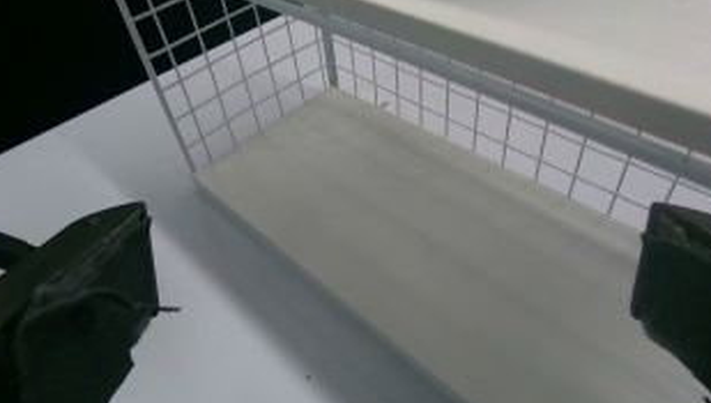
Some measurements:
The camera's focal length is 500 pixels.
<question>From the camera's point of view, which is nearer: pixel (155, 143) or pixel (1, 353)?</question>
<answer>pixel (1, 353)</answer>
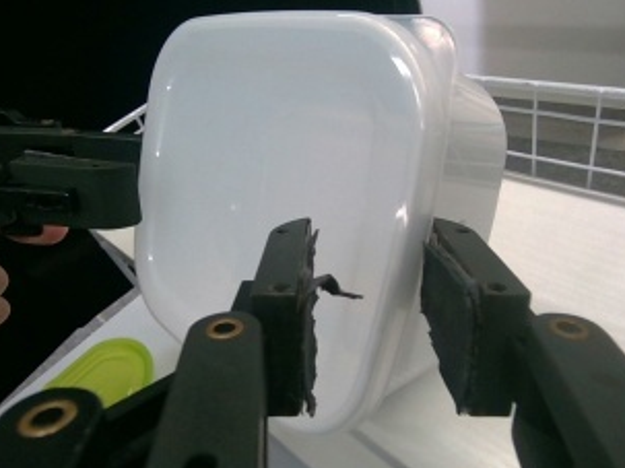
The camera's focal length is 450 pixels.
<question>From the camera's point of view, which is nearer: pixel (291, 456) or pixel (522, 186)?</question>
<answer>pixel (522, 186)</answer>
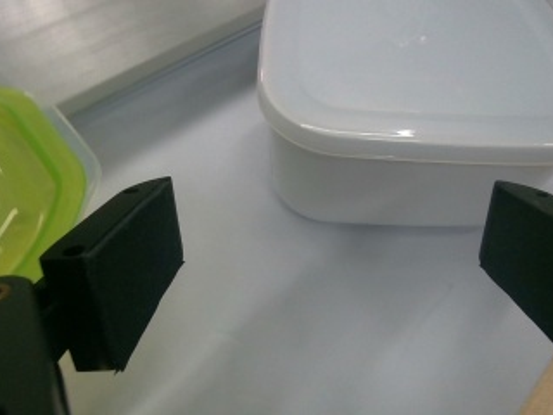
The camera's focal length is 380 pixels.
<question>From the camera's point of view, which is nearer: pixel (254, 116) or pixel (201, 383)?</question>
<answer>pixel (201, 383)</answer>
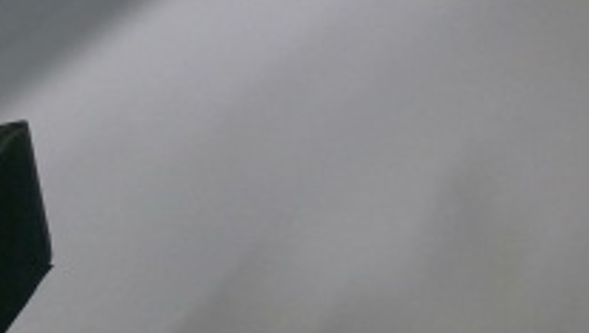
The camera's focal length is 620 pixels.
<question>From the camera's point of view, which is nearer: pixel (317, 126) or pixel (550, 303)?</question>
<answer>pixel (550, 303)</answer>
